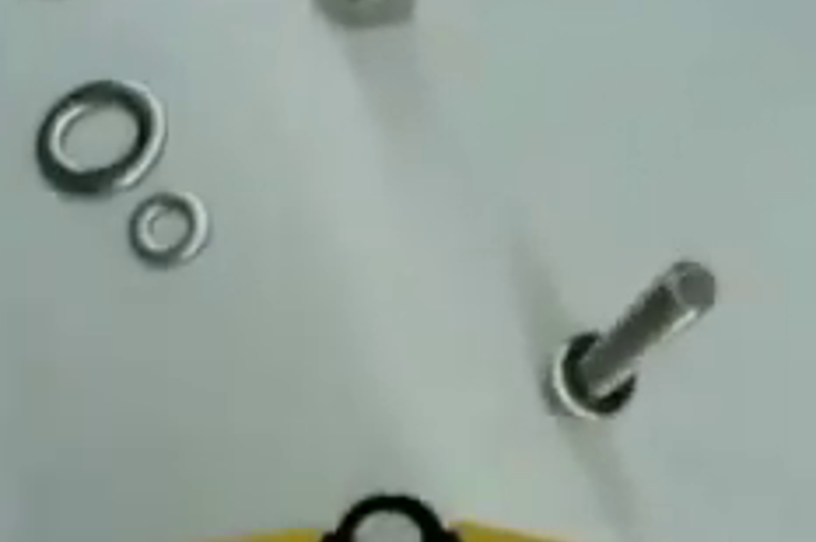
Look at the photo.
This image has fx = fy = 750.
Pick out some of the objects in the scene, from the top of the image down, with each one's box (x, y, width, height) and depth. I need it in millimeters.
silver metal washer: [35, 80, 130, 119], 192 mm
silver metal washer: [130, 192, 80, 77], 178 mm
silver metal bolt: [550, 259, 164, 157], 146 mm

